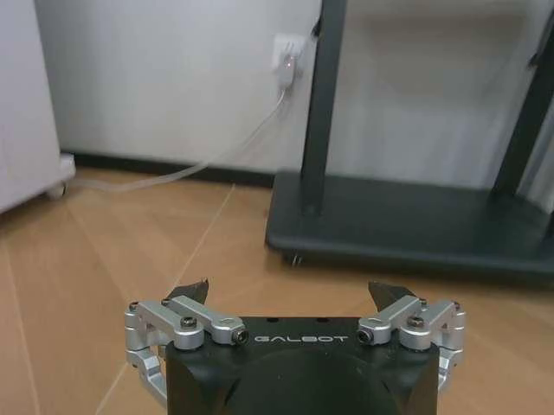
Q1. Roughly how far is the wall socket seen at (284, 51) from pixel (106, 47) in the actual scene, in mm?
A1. 490 mm.

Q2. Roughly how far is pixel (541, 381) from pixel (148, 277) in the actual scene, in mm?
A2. 614 mm.

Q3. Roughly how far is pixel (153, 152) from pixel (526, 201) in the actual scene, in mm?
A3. 1038 mm.

